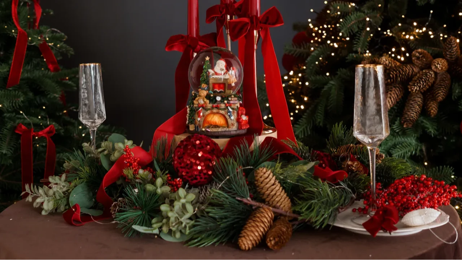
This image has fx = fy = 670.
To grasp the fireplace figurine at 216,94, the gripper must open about 9.1 cm.
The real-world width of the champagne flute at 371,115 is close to 5.1 cm.
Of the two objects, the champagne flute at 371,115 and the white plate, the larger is the champagne flute.
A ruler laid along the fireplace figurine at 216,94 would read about 17.2 cm.
